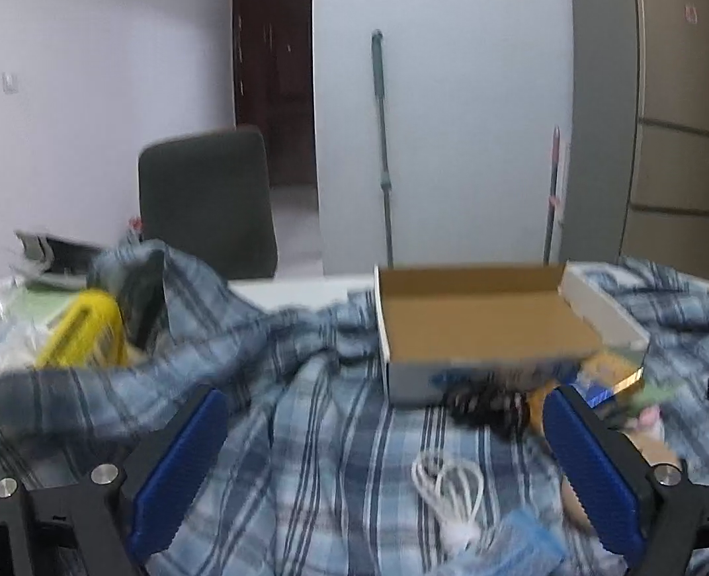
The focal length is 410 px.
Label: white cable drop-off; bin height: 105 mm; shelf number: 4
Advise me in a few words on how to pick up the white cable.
Grip the coiled bundle gently.
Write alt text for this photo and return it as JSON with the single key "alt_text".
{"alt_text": "A robot gripper's view of a cluttered surface covered in blue plaid fabric, with an open box, a white cable and other small items, and a dark chair behind."}
The spot @ (280, 461) — depth (cm)? A rough figure will do.
26 centimetres
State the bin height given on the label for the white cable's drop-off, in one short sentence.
The bin height on the label is 105 mm.
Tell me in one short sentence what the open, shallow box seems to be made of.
It seems to be made of cardboard.
